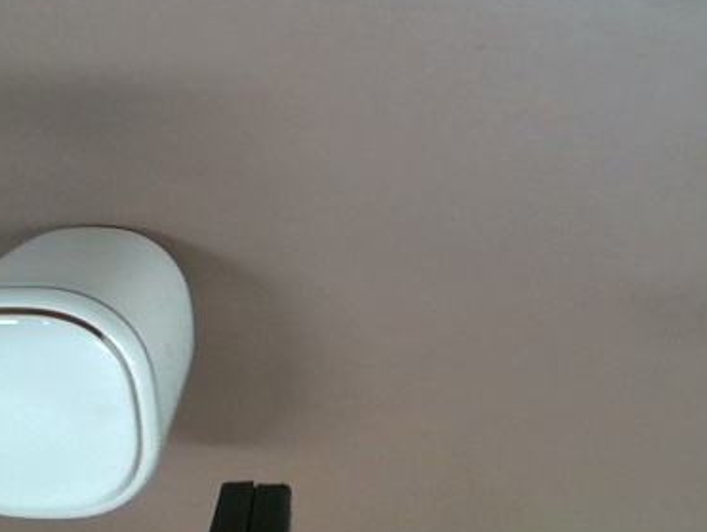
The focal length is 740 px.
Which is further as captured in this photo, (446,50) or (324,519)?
(324,519)

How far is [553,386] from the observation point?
1.664ft

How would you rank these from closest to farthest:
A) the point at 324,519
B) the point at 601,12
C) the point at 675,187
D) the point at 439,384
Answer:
the point at 601,12 < the point at 675,187 < the point at 439,384 < the point at 324,519

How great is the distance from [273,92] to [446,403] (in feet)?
0.79

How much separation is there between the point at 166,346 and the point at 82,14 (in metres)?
0.20

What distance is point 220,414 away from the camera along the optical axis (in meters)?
0.51

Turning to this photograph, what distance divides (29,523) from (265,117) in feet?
1.19

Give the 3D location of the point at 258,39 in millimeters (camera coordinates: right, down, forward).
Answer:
(-56, -132, 423)

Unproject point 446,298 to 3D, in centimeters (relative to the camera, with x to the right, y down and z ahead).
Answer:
(6.0, 2.1, 48.3)

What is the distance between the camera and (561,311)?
19.20 inches

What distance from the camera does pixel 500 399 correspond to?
0.51 metres

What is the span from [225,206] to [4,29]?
6.59 inches

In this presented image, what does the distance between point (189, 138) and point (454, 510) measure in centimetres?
32.6

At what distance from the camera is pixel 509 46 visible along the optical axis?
0.43 meters

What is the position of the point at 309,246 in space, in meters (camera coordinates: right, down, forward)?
(-0.029, -0.012, 0.470)

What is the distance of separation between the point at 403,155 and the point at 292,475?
9.70 inches

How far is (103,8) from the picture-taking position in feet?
1.36

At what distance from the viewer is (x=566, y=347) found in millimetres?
497

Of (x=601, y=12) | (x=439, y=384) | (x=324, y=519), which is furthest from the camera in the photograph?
(x=324, y=519)

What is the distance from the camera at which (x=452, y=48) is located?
427 millimetres

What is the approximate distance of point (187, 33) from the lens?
1.381ft

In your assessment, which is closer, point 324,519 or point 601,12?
point 601,12

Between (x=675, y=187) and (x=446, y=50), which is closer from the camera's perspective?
(x=446, y=50)
